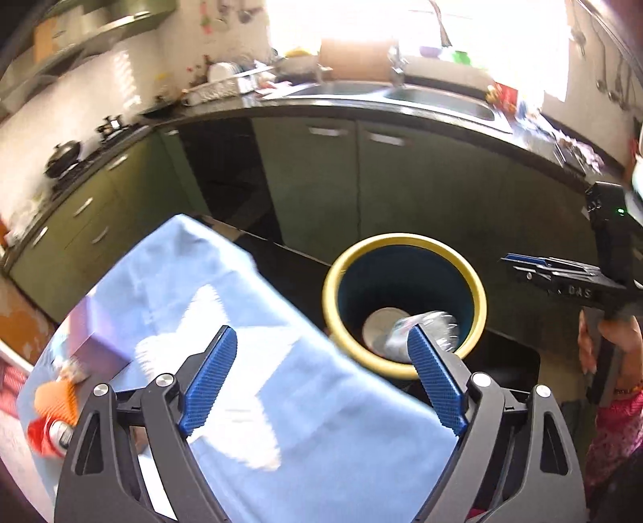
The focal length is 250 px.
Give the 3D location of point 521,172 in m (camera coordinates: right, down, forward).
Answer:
(0.464, -0.214, 0.394)

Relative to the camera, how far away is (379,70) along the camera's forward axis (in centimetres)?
78.1

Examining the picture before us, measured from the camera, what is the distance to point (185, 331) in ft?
0.855

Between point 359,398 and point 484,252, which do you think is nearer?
point 359,398

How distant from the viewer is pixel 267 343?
245mm

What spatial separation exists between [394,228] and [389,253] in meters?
0.394

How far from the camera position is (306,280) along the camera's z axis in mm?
1128

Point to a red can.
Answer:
(50, 437)

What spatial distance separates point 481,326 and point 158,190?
168.3 centimetres

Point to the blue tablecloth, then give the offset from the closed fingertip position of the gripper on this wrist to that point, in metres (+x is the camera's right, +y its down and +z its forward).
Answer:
(281, 382), offset (-0.035, 0.077, 0.086)

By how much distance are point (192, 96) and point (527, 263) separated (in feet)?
5.333

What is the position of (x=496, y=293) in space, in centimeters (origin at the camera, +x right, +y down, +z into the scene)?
(60.0, 9.3, 67.7)

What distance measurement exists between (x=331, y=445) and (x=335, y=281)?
22.1 cm

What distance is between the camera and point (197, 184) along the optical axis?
1.277m

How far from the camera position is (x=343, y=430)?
18.1 cm

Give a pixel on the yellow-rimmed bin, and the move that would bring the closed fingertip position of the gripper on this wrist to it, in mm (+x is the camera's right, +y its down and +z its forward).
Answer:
[334, 274], offset (21, -23, 225)

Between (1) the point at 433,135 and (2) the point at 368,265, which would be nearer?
(2) the point at 368,265

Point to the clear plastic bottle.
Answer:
[429,327]

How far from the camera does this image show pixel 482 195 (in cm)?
50.4

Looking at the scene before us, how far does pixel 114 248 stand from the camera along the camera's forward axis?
1.124 meters

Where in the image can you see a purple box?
[87,338]

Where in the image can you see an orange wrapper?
[56, 402]

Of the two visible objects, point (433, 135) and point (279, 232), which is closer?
point (433, 135)
